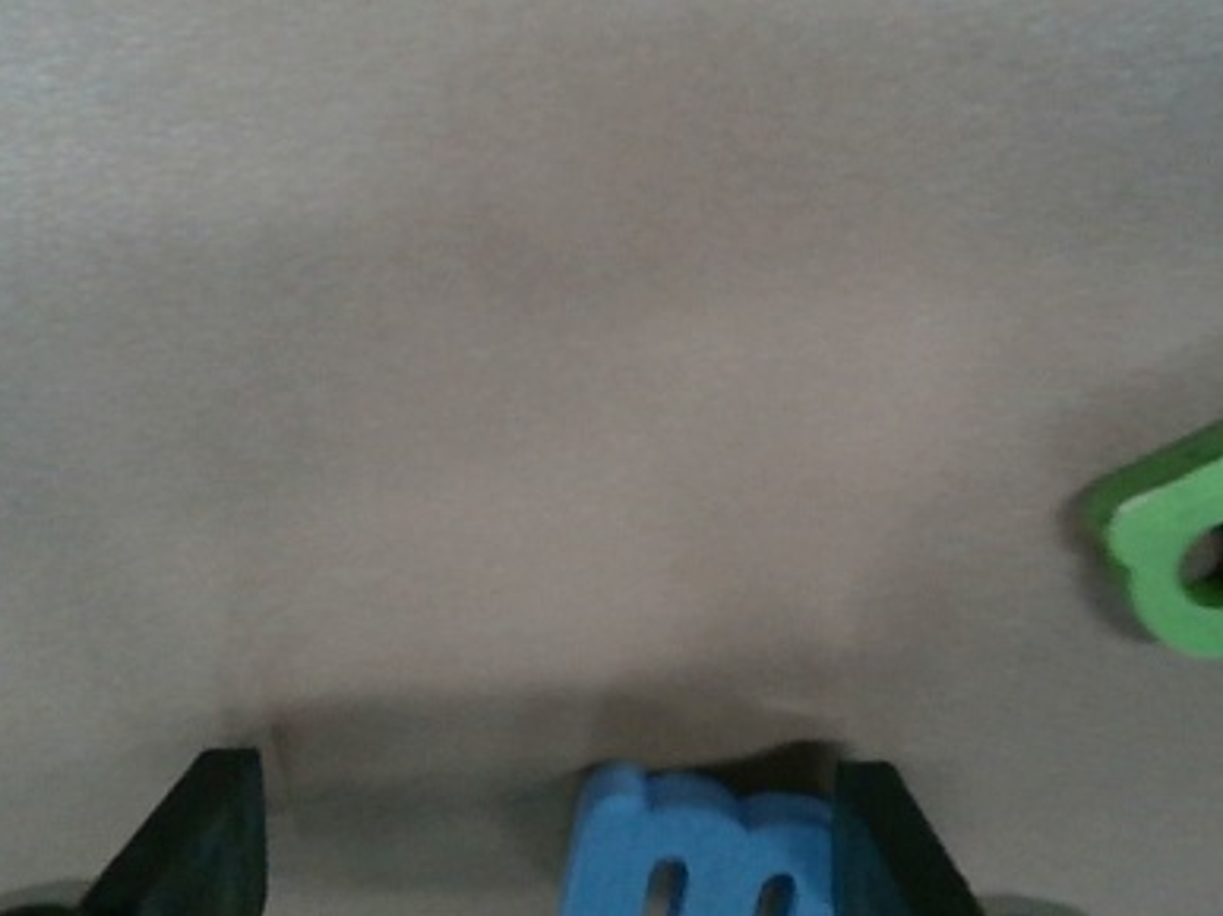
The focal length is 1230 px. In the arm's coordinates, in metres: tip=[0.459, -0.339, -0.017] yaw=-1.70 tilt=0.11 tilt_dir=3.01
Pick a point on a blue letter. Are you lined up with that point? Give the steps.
Blue letter: pixel (699, 879)
Going straight down, the gripper lands at: (549, 842)
Gap right in the image ~ 0.019 m
Gap up in the image ~ 0.007 m (measured parallel to the ground, though from here the point appears below the landing spot)
Image right, in the arm's axes = (cos(yaw), sin(yaw)) = (cos(-1.70), sin(-1.70)) = (-0.129, -0.992)
Image up, in the arm's axes = (-sin(yaw), cos(yaw)) = (0.992, -0.129)
Move = gap right * image right + gap up * image up = 0.019 * (-0.129, -0.992) + 0.007 * (0.992, -0.129) = (0.004, -0.020) m
New position = tip + move = (0.459, -0.339) + (0.004, -0.020) = (0.463, -0.359) m
Distance to move = sqrt(0.004**2 + (-0.020)**2) = 0.02040 m
Lined up (within 0.02 m)? 0.02040 >= 0.02, so no
